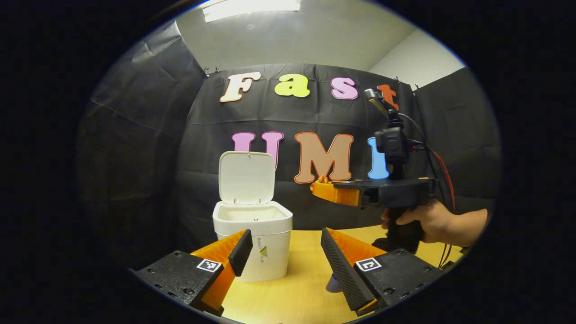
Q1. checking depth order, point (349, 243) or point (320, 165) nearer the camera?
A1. point (349, 243)

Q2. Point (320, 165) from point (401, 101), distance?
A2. 83.9 centimetres

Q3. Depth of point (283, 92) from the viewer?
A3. 81.0 centimetres

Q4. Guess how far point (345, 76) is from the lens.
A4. 78.1 centimetres

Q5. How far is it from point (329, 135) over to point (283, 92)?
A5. 42.9 centimetres

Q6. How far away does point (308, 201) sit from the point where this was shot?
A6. 75.9 centimetres

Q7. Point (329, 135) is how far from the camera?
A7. 74.9 centimetres

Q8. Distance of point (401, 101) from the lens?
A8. 69.3 centimetres

